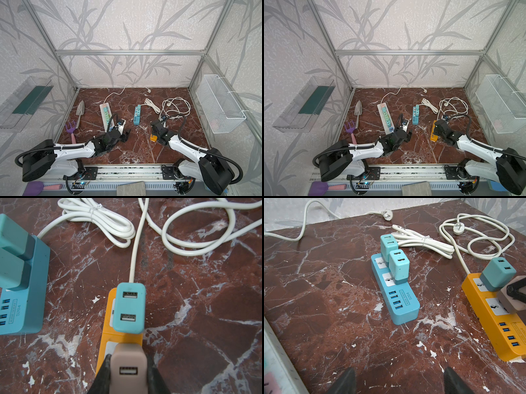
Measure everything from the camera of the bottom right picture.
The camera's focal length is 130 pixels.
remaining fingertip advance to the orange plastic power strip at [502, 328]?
The orange plastic power strip at [502, 328]: 0.107 m.

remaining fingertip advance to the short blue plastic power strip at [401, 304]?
The short blue plastic power strip at [401, 304]: 0.139 m.

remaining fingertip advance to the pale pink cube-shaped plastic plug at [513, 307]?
The pale pink cube-shaped plastic plug at [513, 307]: 0.121 m.

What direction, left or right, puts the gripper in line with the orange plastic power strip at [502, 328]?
Going by the photo, right.

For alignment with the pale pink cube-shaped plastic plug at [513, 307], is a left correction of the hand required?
No

